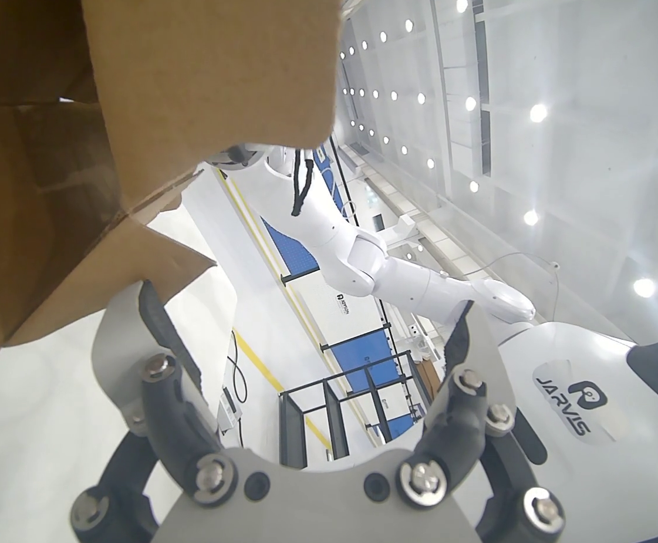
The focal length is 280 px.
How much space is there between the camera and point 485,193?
4.814 meters

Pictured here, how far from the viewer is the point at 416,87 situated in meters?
5.379

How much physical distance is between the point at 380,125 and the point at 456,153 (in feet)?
7.734

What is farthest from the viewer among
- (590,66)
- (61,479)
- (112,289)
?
(590,66)

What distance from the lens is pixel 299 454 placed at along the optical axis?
1.879m

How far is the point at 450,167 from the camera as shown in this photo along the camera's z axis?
5.349 meters

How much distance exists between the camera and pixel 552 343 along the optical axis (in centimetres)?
36.1

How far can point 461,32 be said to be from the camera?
4085mm

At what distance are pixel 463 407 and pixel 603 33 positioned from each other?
4.368 meters

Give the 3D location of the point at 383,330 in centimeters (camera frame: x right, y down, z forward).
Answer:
(75.3, 82.0, 391.0)

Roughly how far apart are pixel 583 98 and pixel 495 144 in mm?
1333

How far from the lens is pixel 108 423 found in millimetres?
249

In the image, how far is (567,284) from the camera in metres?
4.000

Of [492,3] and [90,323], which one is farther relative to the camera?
[492,3]

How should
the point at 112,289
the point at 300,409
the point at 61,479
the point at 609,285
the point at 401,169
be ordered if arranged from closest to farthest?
the point at 112,289 < the point at 61,479 < the point at 300,409 < the point at 609,285 < the point at 401,169

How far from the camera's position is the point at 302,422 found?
85.02 inches

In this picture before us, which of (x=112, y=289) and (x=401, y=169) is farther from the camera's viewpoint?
(x=401, y=169)

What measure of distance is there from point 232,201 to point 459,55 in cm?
413.5

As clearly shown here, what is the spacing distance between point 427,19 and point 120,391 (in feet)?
20.379

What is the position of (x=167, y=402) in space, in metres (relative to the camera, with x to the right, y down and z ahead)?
(-0.040, 0.033, 0.066)

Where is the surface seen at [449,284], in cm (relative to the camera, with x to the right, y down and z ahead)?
(21.5, 2.3, 50.7)

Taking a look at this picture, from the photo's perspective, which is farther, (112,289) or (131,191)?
(112,289)

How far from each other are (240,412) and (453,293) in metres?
1.427
